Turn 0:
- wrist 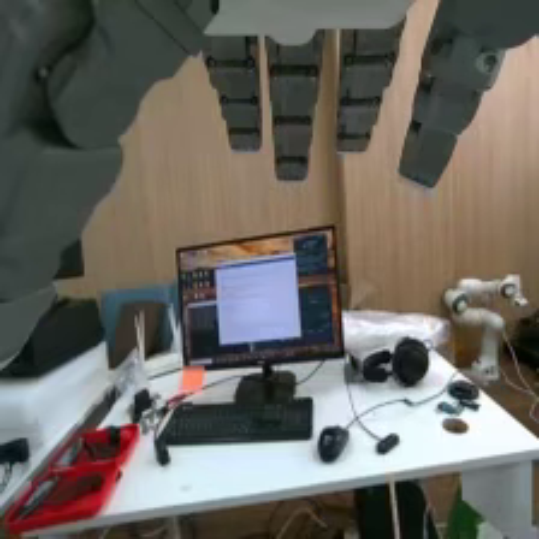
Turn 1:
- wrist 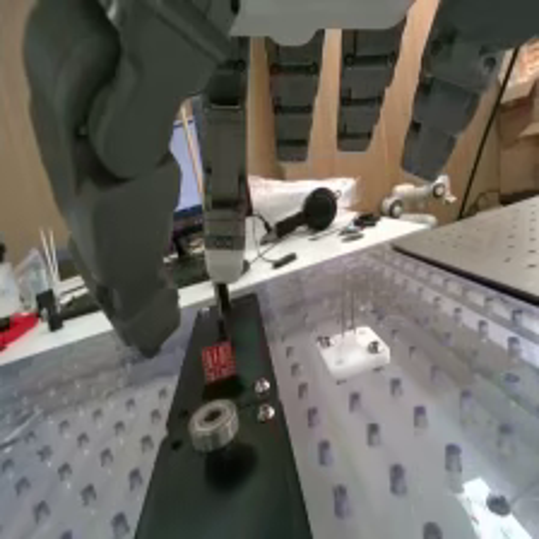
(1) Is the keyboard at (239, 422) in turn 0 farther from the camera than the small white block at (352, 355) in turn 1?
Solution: Yep
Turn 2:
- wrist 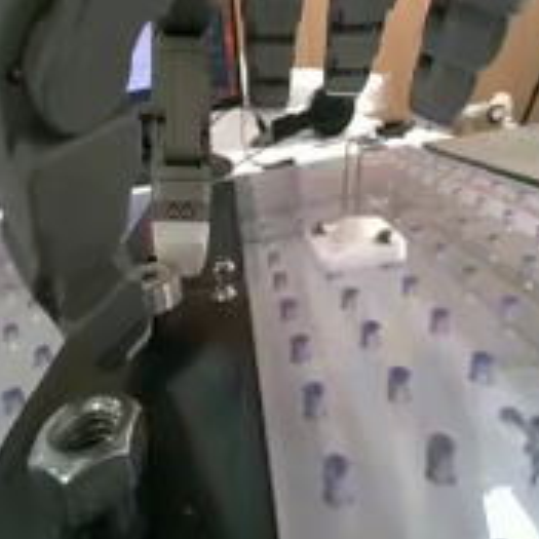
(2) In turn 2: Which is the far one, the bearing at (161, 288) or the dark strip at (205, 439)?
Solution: The bearing
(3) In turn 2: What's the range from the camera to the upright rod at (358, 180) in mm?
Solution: 327 mm
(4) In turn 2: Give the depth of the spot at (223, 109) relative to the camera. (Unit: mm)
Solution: 978 mm
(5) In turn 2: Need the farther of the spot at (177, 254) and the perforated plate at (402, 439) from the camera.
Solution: The spot at (177, 254)
